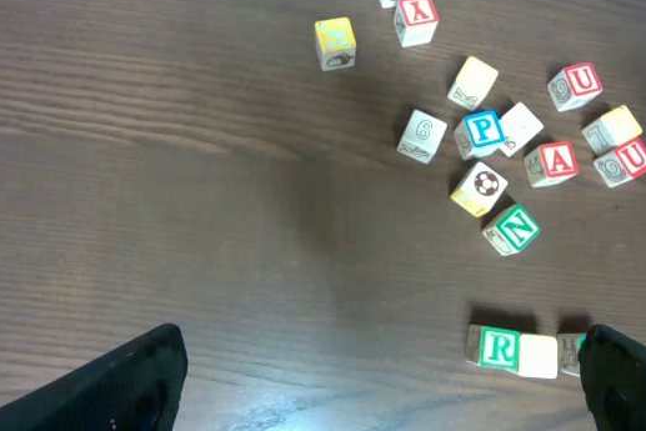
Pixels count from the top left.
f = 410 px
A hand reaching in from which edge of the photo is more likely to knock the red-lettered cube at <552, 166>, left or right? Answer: right
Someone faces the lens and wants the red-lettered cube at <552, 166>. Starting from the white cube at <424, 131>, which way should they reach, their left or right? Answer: left
